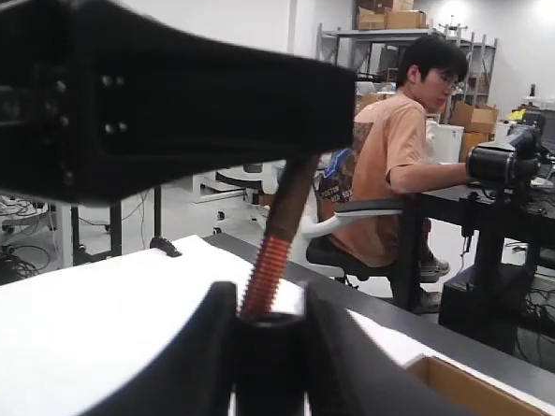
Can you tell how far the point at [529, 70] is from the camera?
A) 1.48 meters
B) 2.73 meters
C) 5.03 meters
C) 5.03 meters
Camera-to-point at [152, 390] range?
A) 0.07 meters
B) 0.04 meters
A) 0.07 meters
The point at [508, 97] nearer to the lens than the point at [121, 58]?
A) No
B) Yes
A) No
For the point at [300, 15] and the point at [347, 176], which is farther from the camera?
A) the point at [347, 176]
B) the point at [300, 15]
B) the point at [300, 15]
